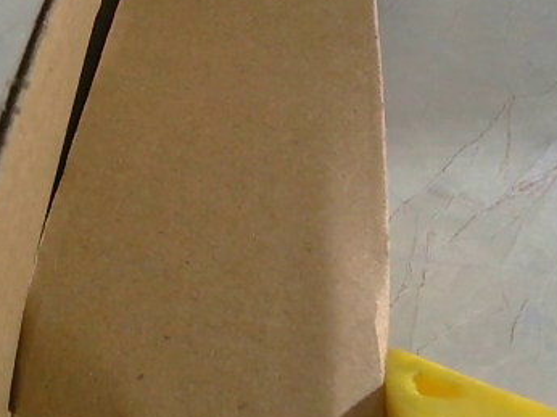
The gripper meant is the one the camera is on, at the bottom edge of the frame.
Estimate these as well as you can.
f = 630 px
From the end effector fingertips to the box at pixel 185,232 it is 2.6 centimeters.
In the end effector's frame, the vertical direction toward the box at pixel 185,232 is up.
